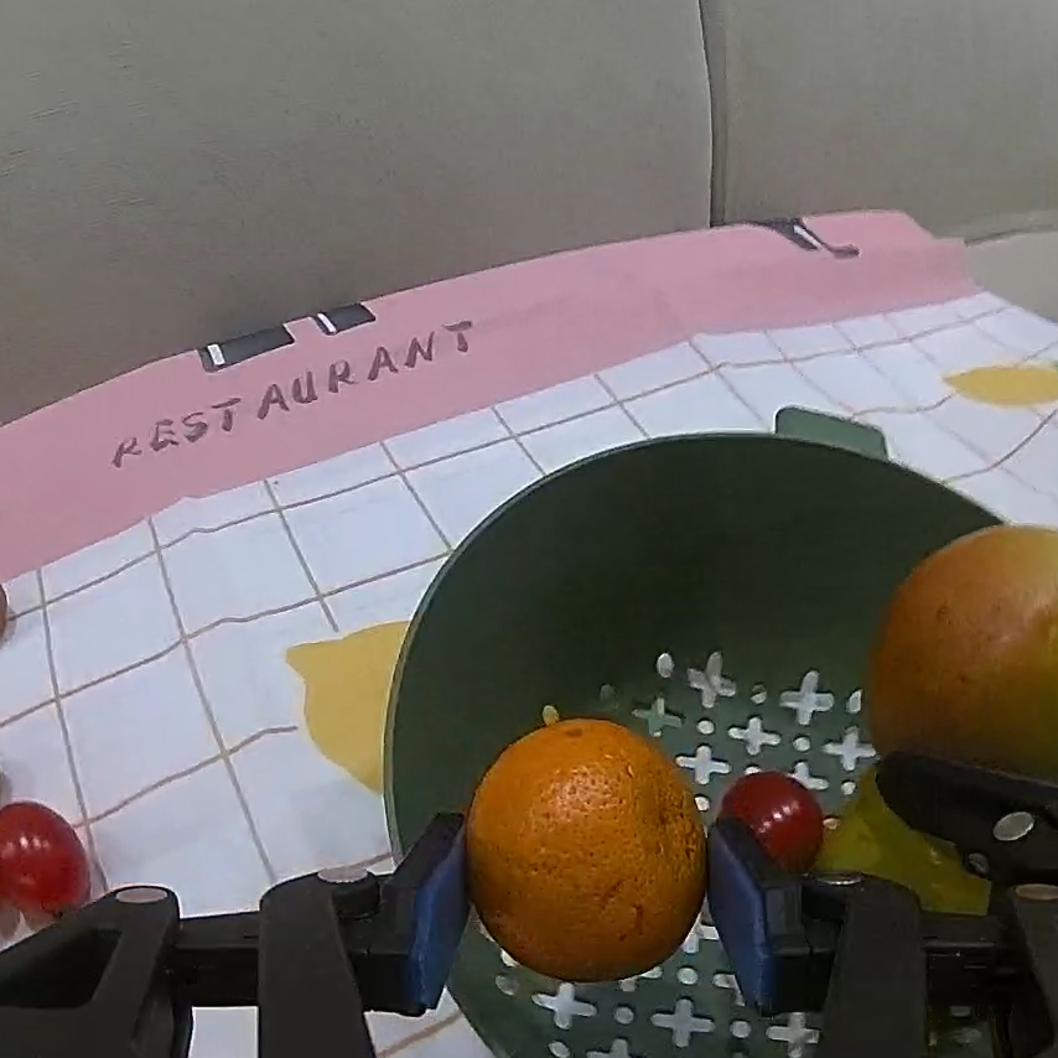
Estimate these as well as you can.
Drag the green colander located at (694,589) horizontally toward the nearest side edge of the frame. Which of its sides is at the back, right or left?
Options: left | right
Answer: left
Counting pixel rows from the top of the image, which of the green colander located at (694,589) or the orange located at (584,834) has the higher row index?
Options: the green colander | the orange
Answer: the orange
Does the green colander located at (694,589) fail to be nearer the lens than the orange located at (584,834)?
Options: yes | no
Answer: yes
